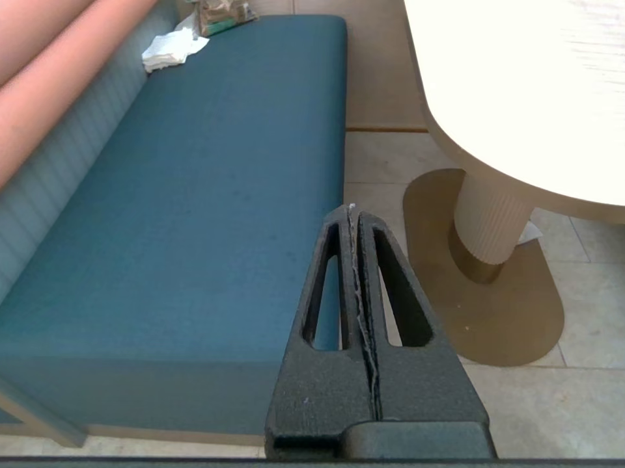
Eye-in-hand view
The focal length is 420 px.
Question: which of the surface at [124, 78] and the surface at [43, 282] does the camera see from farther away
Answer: surface at [124, 78]

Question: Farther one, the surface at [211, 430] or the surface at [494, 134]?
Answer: surface at [211, 430]

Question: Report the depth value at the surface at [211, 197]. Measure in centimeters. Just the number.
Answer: 76.8

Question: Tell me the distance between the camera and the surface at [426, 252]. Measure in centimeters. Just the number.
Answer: 130.0

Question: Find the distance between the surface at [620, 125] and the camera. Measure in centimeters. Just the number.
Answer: 40.5

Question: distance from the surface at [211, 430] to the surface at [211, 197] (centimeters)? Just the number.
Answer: 43.5

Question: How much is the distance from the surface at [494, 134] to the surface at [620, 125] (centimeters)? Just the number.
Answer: 12.8

